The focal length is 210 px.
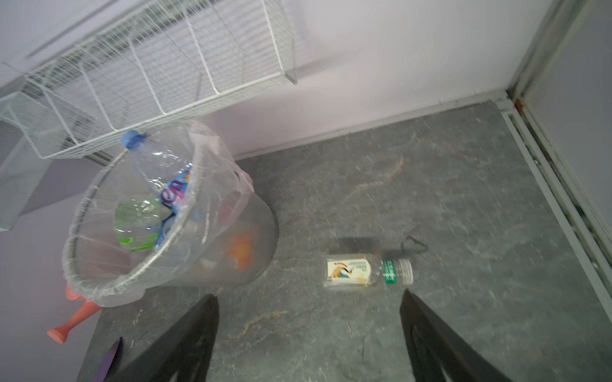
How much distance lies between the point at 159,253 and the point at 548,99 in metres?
0.75

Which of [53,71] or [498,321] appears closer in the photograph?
[498,321]

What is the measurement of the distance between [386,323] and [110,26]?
2.278 feet

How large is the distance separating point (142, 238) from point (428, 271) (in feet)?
1.60

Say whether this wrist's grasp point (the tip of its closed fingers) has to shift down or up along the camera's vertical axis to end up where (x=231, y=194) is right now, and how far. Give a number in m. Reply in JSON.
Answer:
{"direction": "up", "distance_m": 0.035}

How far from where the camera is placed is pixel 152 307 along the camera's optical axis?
575 mm

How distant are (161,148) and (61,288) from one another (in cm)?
55.3

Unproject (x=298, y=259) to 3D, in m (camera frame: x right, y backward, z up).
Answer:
(-0.025, -0.493, -0.163)

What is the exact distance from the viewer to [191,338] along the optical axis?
0.249 ft

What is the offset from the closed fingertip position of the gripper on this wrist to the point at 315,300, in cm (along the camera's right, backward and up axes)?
(1.4, -35.0, -17.5)

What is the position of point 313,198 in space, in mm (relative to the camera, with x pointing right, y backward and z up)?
(10, -546, -35)

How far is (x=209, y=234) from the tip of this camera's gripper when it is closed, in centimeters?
26.8

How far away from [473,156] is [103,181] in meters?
0.73

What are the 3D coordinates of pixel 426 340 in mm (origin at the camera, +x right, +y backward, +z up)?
(40, -74, -51)

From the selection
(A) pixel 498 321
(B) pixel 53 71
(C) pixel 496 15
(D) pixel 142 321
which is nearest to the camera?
(A) pixel 498 321

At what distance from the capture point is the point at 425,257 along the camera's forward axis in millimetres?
411

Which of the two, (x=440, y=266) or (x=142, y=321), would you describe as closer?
(x=440, y=266)

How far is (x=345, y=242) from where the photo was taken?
1.553ft

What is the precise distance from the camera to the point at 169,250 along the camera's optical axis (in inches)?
10.68

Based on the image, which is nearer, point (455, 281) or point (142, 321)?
point (455, 281)

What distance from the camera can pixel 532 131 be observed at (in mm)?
483

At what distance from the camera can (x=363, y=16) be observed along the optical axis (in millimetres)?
392

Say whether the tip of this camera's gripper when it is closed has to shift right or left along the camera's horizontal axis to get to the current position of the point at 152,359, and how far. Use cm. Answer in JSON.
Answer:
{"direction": "left", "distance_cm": 4.4}

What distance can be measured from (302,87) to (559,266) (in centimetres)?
56.6

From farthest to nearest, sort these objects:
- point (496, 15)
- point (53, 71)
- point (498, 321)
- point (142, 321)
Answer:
point (142, 321), point (53, 71), point (496, 15), point (498, 321)

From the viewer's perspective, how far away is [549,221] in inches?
14.64

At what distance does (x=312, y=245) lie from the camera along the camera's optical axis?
496mm
